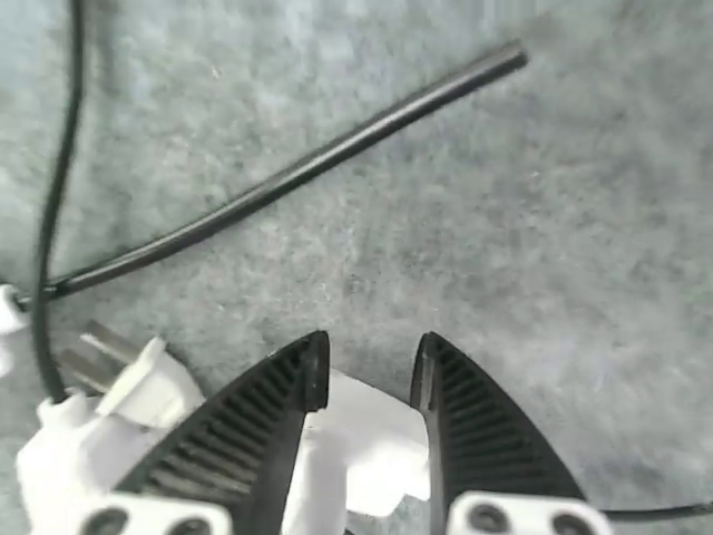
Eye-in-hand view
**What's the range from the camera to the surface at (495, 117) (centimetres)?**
Roughly 11.2 cm.

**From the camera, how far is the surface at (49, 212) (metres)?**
Around 0.118 m.

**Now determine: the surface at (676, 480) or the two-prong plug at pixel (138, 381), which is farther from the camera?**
The surface at (676, 480) is the farther one.

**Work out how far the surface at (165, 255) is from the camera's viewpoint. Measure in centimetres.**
Depth: 12.5 cm.

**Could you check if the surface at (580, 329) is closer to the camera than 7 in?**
yes

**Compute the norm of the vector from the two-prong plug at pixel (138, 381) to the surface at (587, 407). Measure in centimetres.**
About 12.3 cm, straight-line.

